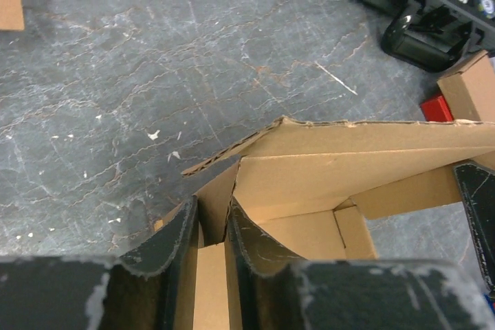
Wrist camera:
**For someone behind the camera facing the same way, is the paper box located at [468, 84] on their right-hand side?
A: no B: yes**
B

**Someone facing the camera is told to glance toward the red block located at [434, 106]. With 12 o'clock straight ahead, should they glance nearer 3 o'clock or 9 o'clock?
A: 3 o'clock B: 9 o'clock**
B

